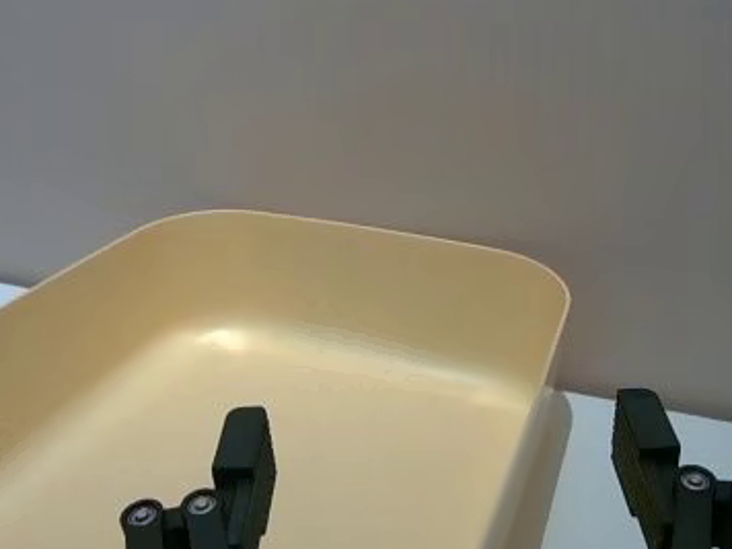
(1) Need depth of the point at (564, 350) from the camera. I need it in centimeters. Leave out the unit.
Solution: 44.6
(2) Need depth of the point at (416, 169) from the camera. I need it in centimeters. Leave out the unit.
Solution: 42.9
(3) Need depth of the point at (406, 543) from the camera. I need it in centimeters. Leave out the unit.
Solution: 35.7
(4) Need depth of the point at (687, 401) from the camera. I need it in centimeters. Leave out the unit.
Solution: 43.0
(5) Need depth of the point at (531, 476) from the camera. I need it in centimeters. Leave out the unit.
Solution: 38.6
